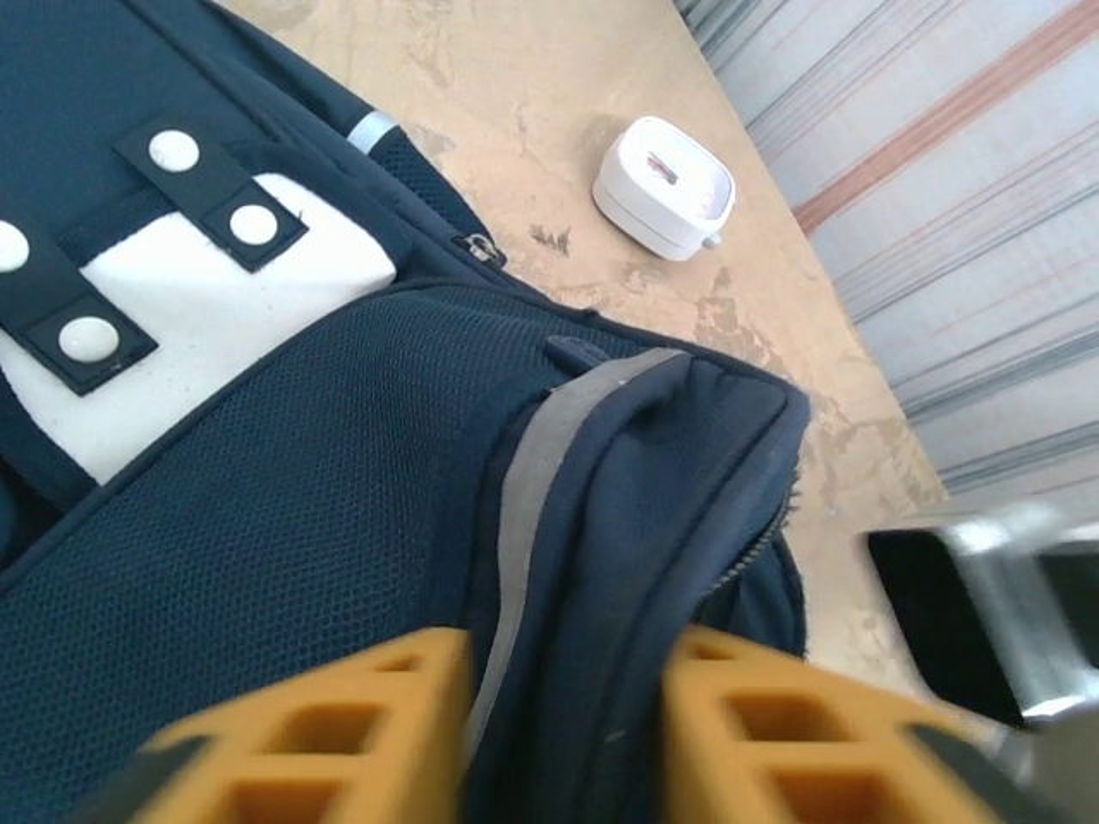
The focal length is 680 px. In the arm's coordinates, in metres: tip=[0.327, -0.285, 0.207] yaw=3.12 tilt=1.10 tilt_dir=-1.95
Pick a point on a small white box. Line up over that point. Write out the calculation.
Small white box: at (665, 184)
Spot straight below the gripper: (557, 661)
Offset right in the image ≈ 0.187 m
Offset up in the image ≈ 0.352 m
Image right, in the arm's axes = (cos(yaw), sin(yaw)) = (cos(3.12), sin(3.12)) = (-1.000, 0.022)
Image up, in the arm's axes = (-sin(yaw), cos(yaw)) = (-0.022, -1.000)
Move = offset right * image right + offset up * image up = 0.187 * (-1.000, 0.022) + 0.352 * (-0.022, -1.000) = (-0.195, -0.348) m
Goal = tip + move = (0.327, -0.285) + (-0.195, -0.348) = (0.132, -0.633) m
Distance to move = sqrt((-0.195)^2 + (-0.348)^2) = 0.399 m
Lined up before moving (within 0.02 m)? 0.399 >= 0.02, so no
